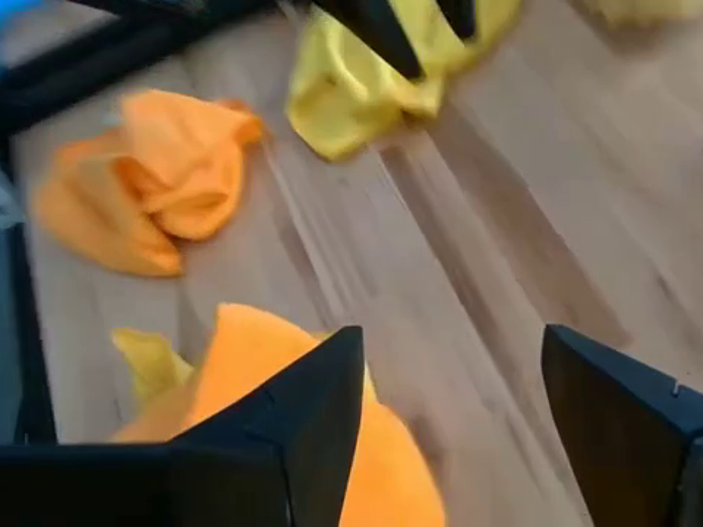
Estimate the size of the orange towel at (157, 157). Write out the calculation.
Real size ≈ 15.8 cm
Endpoints: (101, 263), (190, 98)
Apparent size = √((190 − 101)² + (263 − 98)²) = 187 px
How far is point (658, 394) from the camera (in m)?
0.07
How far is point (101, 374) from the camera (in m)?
0.37
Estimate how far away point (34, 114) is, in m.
0.48
